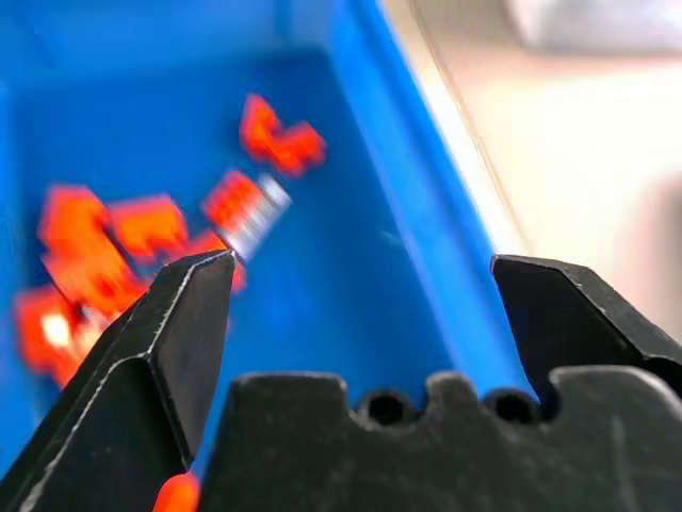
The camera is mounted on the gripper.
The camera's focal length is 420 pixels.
If you stretched a string from the point at (469, 156) straight to the point at (67, 369), how long would it be? A rough figure will do.
Answer: Roughly 10 in
Does the point at (67, 369) appear deeper in the image than the point at (164, 270)?
Answer: Yes
In this picture, how far from the camera is the point at (85, 405)? A rough figure will do.
Answer: Roughly 2 in
Estimate, in the real 3D scene, the distance from the point at (85, 405) to the point at (222, 141). A rough figure will do.
Answer: Roughly 9 in
